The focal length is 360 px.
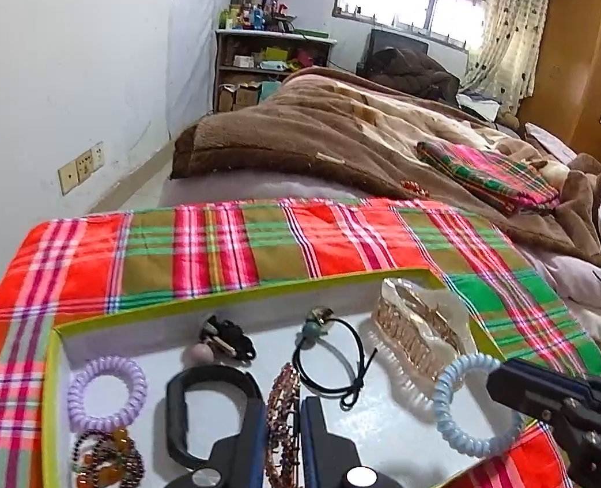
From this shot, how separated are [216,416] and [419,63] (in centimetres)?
245.7

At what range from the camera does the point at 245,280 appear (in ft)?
0.876

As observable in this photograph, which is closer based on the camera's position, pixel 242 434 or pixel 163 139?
pixel 242 434

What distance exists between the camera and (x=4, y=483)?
0.350ft

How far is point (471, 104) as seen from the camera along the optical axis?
7.217ft

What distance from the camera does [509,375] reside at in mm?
140

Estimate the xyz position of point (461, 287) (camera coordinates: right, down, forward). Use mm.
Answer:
(155, 36, 315)

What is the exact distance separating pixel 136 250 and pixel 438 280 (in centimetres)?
24.8

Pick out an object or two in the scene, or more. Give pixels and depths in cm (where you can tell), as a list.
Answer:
- brown blanket (316, 116): 64.1 cm
- black band (205, 416)
- brown-pink beaded hair clip (280, 439): 10.3 cm
- purple coil tie (106, 393)
- teal bead (312, 331): 22.7 cm

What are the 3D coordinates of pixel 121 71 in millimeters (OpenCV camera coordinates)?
(-633, -675, 1083)

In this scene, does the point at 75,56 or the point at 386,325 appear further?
the point at 75,56

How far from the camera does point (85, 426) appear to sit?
14.6cm

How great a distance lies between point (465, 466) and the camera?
0.165m

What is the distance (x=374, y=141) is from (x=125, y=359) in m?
0.602

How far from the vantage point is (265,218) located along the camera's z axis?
34.7 centimetres

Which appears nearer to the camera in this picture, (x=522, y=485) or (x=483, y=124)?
(x=522, y=485)

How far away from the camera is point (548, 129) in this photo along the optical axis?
1906 millimetres

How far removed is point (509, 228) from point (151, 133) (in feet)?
4.726
